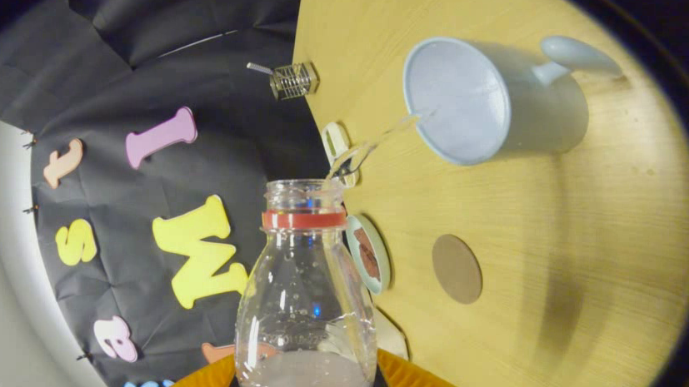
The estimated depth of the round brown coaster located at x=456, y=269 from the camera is 35 cm.
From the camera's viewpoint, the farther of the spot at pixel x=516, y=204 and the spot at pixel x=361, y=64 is the spot at pixel x=361, y=64.
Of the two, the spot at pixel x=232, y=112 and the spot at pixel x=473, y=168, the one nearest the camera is the spot at pixel x=473, y=168.
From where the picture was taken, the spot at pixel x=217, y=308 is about 73 cm away.
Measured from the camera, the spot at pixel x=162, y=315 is 70 cm away.
